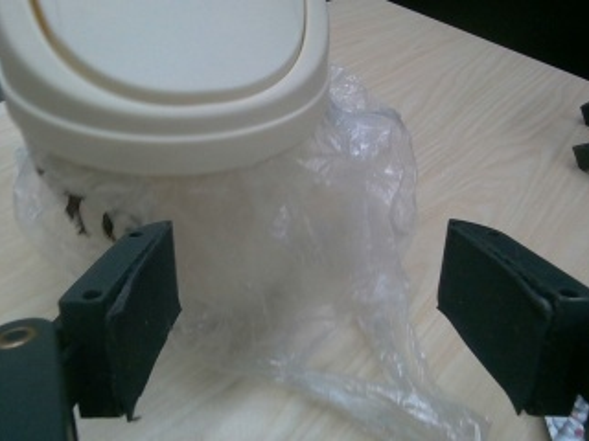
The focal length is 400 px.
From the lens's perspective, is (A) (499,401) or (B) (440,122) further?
(B) (440,122)

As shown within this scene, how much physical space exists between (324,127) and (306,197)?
3.1cm

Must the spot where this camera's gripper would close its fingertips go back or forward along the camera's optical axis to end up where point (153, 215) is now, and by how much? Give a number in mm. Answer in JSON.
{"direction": "forward", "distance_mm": 31}

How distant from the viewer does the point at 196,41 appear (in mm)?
133

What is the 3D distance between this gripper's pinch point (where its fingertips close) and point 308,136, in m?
0.061

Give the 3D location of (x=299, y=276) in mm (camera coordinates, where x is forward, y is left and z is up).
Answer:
(203, -2, -28)

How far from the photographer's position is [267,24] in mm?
146

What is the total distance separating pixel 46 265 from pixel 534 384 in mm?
264

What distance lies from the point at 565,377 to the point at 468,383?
0.577 ft

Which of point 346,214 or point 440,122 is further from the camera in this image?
point 440,122

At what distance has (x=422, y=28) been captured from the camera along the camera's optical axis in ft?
1.796

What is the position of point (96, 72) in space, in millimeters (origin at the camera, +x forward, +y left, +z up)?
(119, 61, 46)

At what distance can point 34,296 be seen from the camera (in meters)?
0.229

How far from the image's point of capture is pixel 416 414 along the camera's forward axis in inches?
8.30

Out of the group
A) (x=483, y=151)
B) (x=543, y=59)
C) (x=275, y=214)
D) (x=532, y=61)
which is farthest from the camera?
(x=543, y=59)

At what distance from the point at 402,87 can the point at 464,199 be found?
0.550 ft

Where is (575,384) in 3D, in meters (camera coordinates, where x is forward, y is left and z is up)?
(0.070, -0.048, -0.028)

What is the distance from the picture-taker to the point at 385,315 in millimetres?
247

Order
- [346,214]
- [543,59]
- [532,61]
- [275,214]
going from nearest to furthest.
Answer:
1. [275,214]
2. [346,214]
3. [532,61]
4. [543,59]

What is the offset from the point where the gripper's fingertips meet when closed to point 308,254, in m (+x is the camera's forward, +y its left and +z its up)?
(0.080, -0.004, -0.009)

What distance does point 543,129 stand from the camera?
1.334ft

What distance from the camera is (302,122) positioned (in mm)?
151

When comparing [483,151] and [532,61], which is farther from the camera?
[532,61]

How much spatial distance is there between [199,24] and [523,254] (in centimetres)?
12.1

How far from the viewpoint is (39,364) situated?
54mm

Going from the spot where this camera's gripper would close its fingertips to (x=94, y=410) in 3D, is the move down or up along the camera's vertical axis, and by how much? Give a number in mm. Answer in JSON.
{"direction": "down", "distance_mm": 24}

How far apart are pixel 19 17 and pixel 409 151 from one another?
0.161 metres
